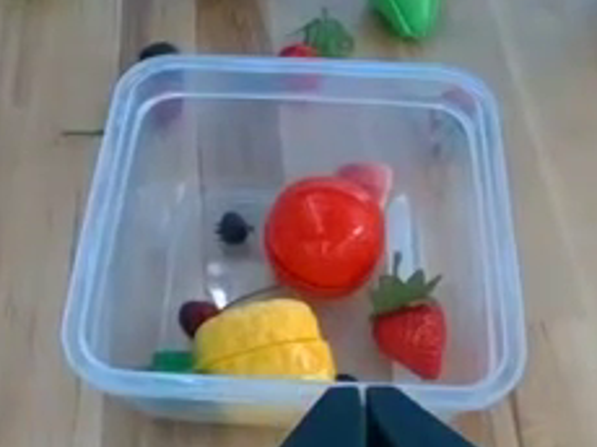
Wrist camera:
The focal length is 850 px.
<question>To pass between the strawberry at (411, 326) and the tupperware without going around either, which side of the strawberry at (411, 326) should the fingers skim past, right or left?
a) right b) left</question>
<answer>b</answer>
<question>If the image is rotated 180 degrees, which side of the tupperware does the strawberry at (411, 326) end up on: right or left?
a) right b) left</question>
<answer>b</answer>
